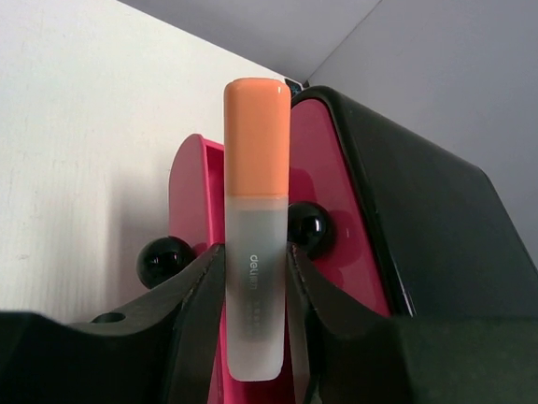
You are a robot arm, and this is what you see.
(1) Should you shift left or right to be lined up with the black knob at (164,257)?
Solution: left
(2) distance camera the black knob at (164,257)
(Unit: mm) Leave out the unit.
Solution: 187
(3) Fingertips to the highlighter at (256,103): how far, in mm? Leave out the unit.
Solution: 59
